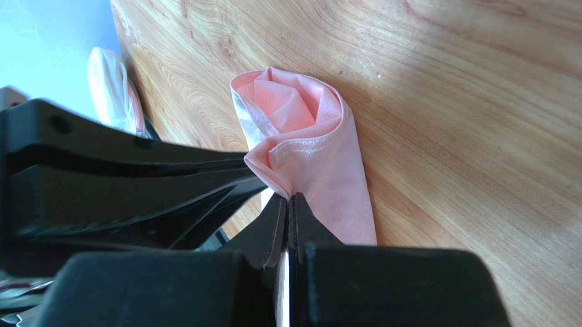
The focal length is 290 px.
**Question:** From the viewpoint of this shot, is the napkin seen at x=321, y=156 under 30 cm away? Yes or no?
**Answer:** Yes

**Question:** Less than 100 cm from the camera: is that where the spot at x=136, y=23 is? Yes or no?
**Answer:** Yes

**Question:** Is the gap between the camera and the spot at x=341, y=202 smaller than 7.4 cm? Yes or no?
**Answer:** No

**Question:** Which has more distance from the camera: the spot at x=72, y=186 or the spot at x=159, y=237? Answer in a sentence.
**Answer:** The spot at x=159, y=237 is farther.

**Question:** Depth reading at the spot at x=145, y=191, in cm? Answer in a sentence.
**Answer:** The camera is 12.0 cm from the spot at x=145, y=191.

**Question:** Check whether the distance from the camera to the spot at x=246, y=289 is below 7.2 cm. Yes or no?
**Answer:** Yes

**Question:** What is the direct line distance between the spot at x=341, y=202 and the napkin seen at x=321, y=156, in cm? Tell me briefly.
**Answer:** Straight line: 3.6 cm.

